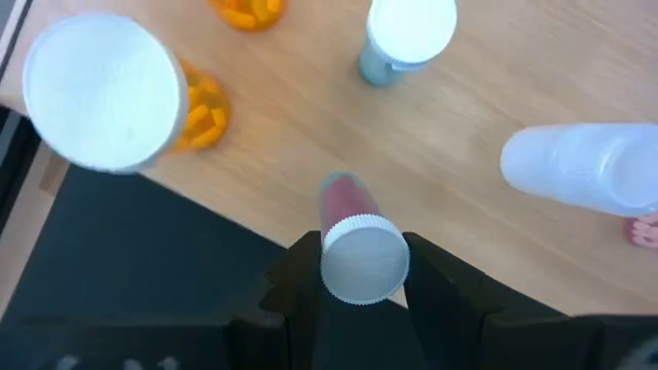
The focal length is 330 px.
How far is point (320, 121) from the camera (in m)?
0.162
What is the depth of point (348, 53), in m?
0.157
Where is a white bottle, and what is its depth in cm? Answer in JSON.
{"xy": [583, 164], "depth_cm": 11.5}
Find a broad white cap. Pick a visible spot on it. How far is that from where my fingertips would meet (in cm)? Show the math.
Where the fingertips would meet: at (362, 246), depth ≈ 11.0 cm
Broad white cap: at (412, 25), depth ≈ 9.8 cm
Forward = object depth - fingertip depth = 9.8 - 11.0 = -1.2 cm
Right of the fingertips ≈ 1.4 cm
Down from the fingertips ≈ -6.7 cm
Total distance = √(forward² + right² + down²) = √((-1.2)² + 1.4² + (-6.7)²) = 6.9 cm
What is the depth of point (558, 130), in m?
0.139
